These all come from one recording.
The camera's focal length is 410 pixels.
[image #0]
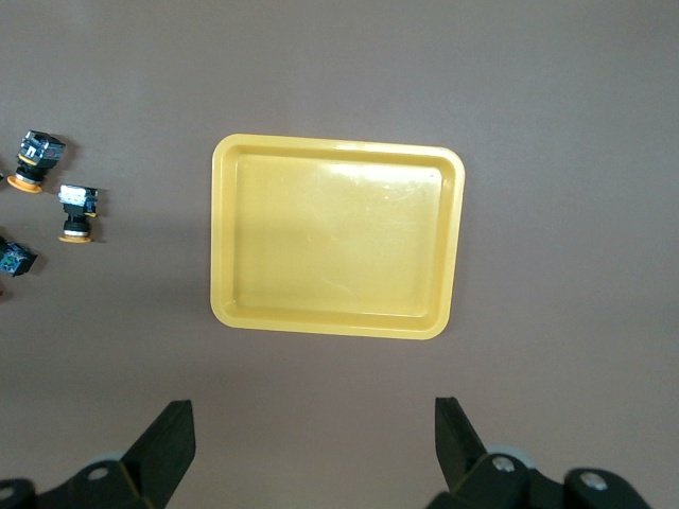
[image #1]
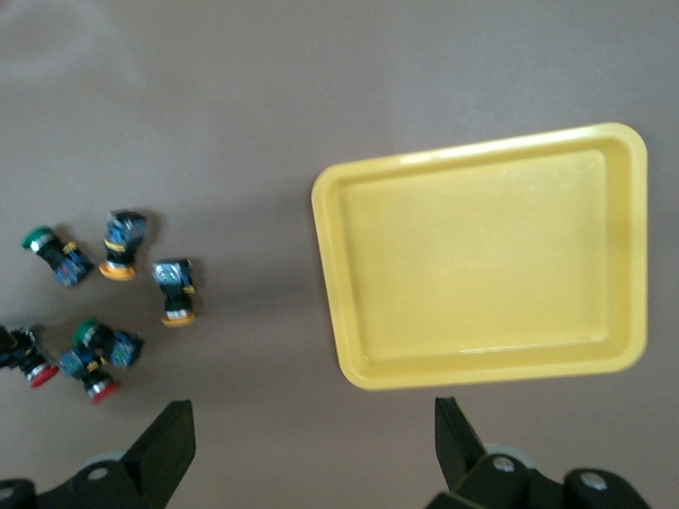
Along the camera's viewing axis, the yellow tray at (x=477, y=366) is 47.0 centimetres out.
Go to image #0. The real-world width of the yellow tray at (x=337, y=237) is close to 33.2 centimetres.
